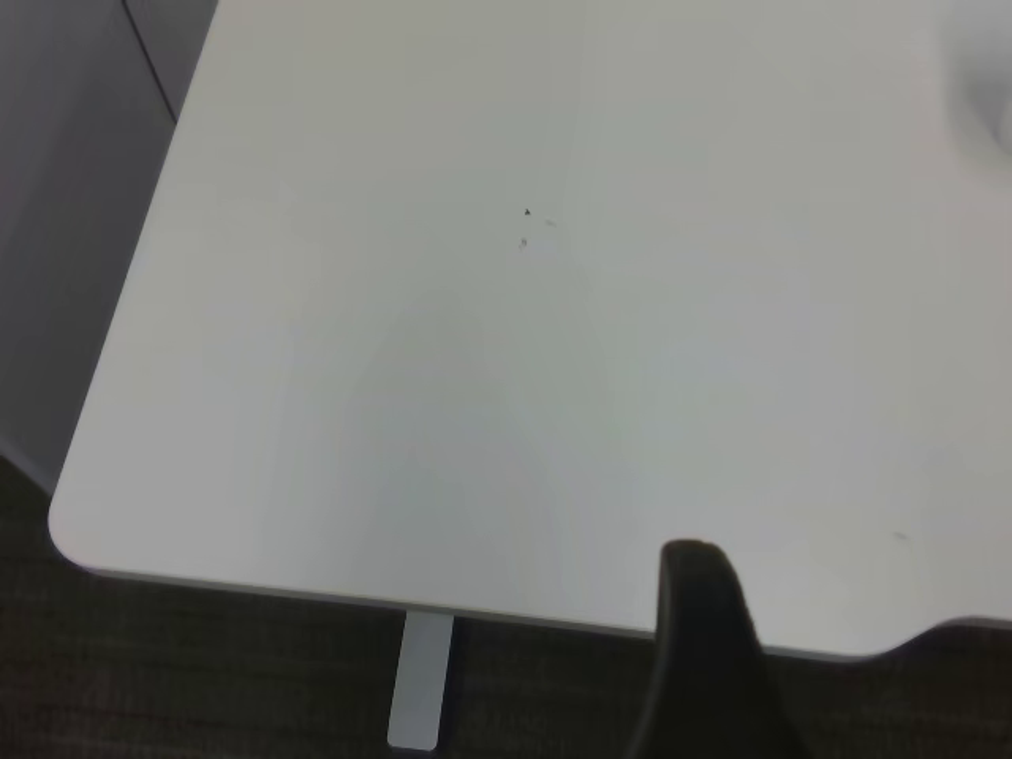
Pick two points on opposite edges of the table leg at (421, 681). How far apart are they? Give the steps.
Actual span ≈ 6.4 cm
Edge pixels: (398, 678), (443, 684)
Span in pixels = sqrt((443 - 398)^2 + (684 - 678)^2) = 45 px
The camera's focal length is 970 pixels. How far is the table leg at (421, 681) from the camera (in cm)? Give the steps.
Depth = focal length * actual span / span in pixels = 970 * 6.4 / 45 = 138.0 cm
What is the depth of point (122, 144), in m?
1.111
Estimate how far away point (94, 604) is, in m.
1.449
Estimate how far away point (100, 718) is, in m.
1.375
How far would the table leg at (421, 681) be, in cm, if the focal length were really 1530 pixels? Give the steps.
Depth = focal length * actual span / span in pixels = 1530 * 6.4 / 45 = 217.6 cm
